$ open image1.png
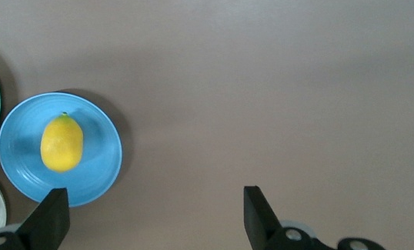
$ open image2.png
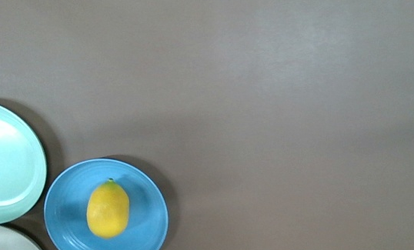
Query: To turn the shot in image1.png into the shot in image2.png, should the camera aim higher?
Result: Yes
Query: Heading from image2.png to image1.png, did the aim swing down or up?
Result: Down
